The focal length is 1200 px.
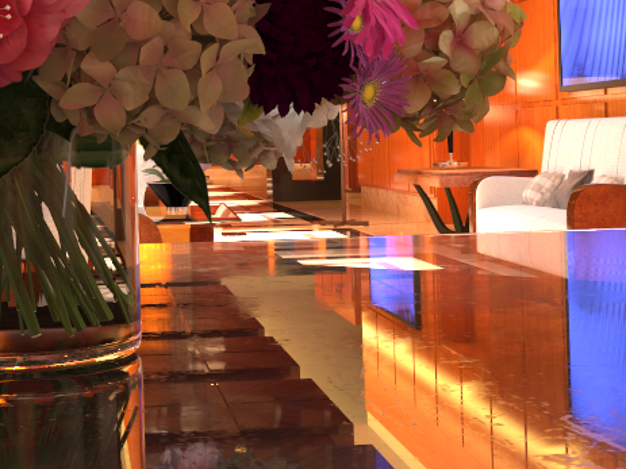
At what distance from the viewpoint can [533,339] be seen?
77cm

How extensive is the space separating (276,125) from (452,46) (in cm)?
12

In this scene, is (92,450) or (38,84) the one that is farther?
(38,84)

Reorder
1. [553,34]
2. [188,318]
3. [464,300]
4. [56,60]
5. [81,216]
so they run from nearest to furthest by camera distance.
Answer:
[56,60] → [81,216] → [188,318] → [464,300] → [553,34]

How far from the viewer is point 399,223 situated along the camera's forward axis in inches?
469

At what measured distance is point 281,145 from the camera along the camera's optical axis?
714mm

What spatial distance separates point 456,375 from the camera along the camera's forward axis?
0.66 m

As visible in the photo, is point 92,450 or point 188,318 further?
point 188,318

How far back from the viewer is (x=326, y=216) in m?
13.1

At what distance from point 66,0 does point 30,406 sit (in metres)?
0.21

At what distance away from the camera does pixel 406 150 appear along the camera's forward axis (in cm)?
1257

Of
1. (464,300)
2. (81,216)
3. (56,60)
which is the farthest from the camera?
(464,300)

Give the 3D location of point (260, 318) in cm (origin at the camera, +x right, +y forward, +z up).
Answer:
(-4, 87, -6)

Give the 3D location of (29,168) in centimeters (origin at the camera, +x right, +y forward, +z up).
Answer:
(-13, 54, 3)

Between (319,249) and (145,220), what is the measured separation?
3.34m

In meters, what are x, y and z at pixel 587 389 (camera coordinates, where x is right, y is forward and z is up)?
(0.14, 0.63, -0.08)

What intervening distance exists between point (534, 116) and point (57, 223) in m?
8.55

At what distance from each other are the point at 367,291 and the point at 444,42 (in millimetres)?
404

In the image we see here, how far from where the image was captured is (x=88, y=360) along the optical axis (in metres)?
0.68

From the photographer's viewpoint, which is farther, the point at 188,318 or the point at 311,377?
the point at 188,318

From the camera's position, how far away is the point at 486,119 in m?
10.1

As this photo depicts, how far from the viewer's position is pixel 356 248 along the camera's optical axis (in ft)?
4.61

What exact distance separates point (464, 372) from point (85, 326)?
0.21 metres
